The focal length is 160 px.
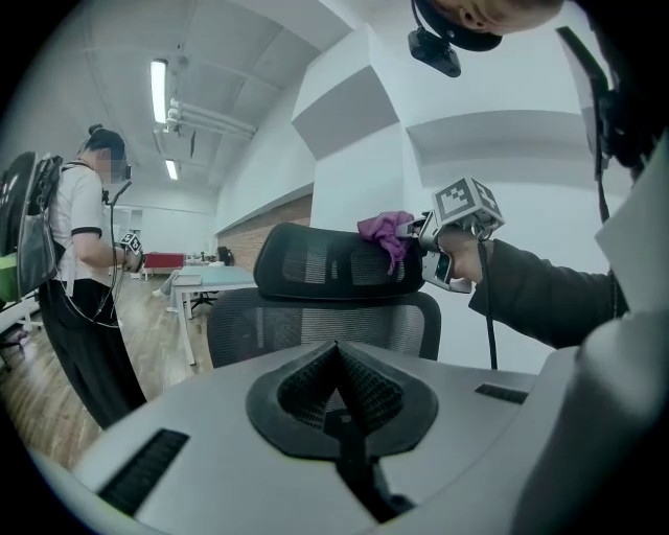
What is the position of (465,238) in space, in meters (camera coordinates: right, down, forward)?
(0.185, -0.037, 0.184)

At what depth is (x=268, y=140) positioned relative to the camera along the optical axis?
1360 millimetres

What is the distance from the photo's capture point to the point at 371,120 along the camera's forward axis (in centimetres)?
41.8

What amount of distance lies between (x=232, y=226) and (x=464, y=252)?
3.003 meters

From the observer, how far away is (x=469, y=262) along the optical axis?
0.181 meters

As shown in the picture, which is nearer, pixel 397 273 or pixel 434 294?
pixel 397 273

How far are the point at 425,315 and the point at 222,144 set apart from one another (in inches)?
151.72

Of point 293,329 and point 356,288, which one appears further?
point 356,288

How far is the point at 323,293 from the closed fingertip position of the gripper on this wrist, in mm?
221

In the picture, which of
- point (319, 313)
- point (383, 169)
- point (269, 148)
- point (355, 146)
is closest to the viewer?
point (319, 313)

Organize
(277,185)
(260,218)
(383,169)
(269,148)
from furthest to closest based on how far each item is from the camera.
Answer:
(260,218) → (269,148) → (277,185) → (383,169)

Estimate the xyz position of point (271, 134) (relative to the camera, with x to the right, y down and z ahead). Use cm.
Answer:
(-67.2, -138.4, 132.3)

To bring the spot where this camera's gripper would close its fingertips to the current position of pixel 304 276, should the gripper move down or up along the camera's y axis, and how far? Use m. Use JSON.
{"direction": "up", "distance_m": 0.029}

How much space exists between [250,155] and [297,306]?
2418 mm

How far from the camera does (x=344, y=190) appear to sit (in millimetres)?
550

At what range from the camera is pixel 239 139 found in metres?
2.093

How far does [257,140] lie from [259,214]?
3.538ft

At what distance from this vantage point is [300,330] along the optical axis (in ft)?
1.001

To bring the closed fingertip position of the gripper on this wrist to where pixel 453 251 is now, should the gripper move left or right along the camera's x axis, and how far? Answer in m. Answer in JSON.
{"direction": "right", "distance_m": 0.166}

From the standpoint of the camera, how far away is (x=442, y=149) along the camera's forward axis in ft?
1.455

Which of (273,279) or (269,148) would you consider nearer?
(273,279)

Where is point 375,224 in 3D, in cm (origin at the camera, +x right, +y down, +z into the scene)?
(9.5, -9.4, 35.4)

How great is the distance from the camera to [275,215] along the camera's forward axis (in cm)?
137.2

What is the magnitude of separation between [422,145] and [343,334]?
0.685 metres

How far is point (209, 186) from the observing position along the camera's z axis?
340.6 centimetres

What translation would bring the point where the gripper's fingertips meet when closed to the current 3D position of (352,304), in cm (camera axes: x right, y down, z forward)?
(3.3, 3.8, 24.2)

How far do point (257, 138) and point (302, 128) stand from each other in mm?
1784
